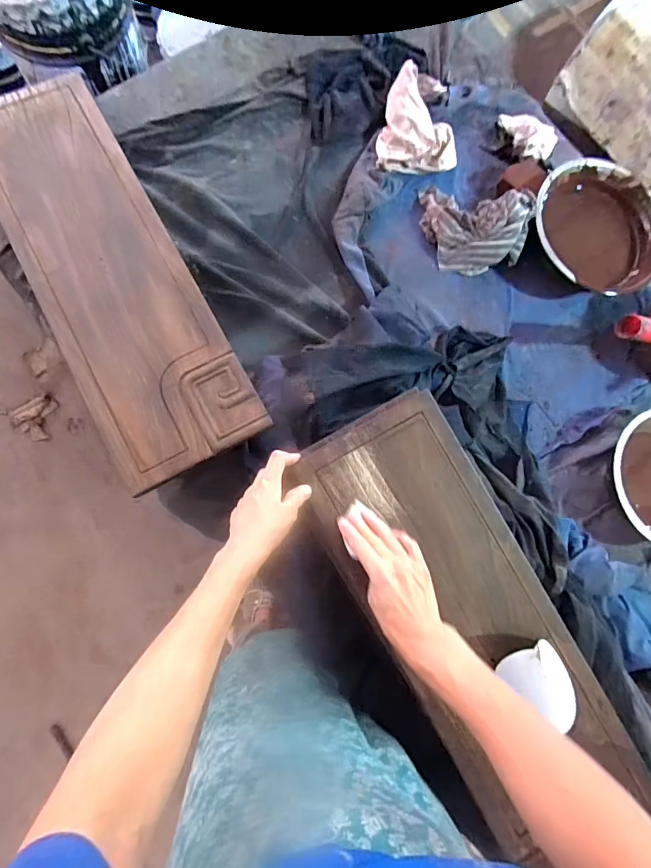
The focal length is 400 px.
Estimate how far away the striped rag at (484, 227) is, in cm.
71.7
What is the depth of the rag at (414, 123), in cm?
73.8
